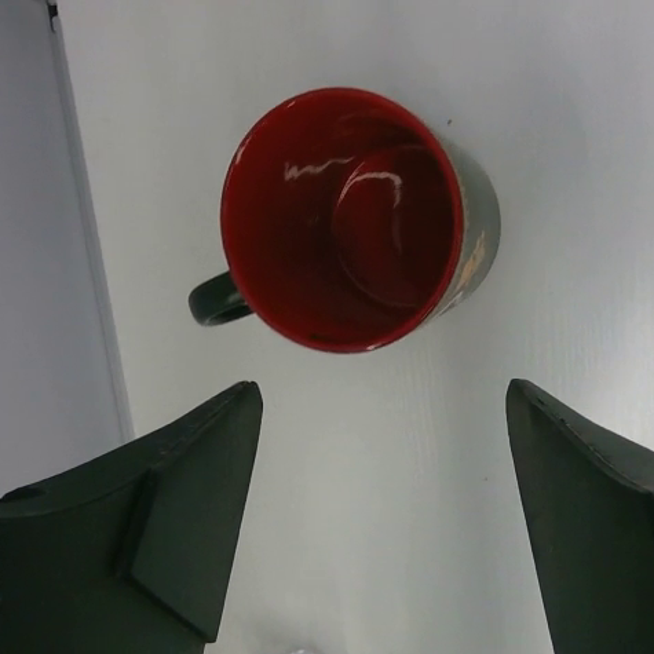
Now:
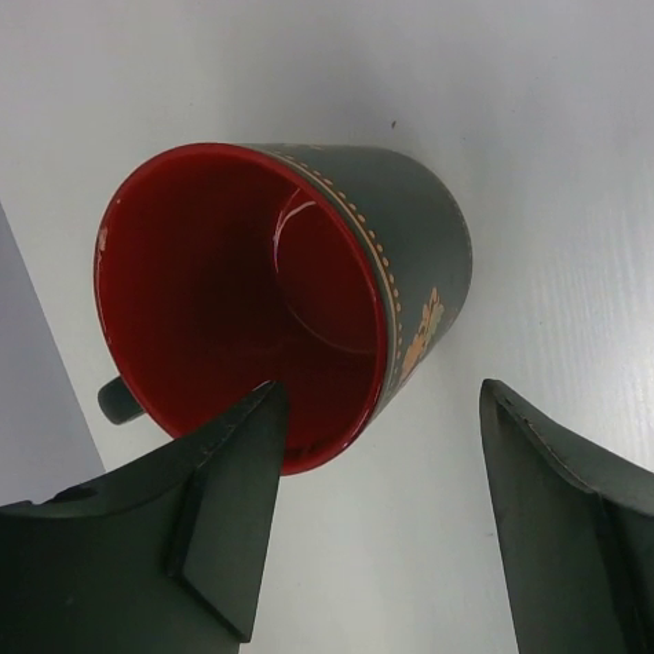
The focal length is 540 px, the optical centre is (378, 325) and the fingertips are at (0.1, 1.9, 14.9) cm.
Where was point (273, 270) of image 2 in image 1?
[334, 223]
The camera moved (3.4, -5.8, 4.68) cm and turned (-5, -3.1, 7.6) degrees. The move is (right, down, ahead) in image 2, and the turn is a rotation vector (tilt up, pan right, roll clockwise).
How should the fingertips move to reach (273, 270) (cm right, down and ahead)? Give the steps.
Match in image 1: (334, 223)
Lens distortion: small
With the camera's turn undone = (334, 223) rotated by (5, 3.1, -7.6) degrees = (346, 179)
Disparity in y = 179 − 270 = -91 px
Pixels from centre = 179 − 325 = -146 px
Depth = (focal length × move down − pixels from centre × move ahead) / disparity = (540 × (-5.8) − (-146) × 4.68) / (-91) = (-3132 − (-683.28)) / (-91) = -2448.72 / (-91) = 26.9 cm
Right of the camera = (x − centre x) × depth / focal length = (273 − 378) × 26.9 / 540 = -5.2 cm
Down from the camera = (y − centre y) × depth / focal length = (270 − 325) × 26.9 / 540 = -2.7 cm
Offset = (right, down, depth) − fingertips = (-5.2, -2.7, 26.9) − (0.1, 1.9, 14.9) = (-5.3, -4.6, 12.0) cm
Between the fingers? no
